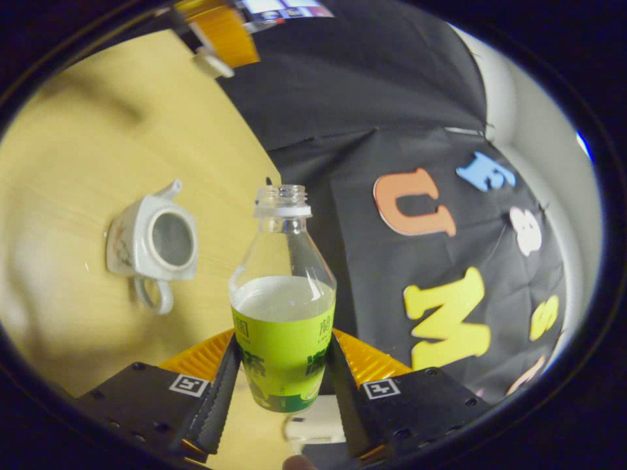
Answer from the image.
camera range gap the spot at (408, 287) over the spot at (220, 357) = 49.3 cm
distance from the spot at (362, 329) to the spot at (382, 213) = 44.3 cm
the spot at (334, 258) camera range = 65.1 cm
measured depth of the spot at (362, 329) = 53.7 cm
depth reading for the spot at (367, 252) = 64.8 cm
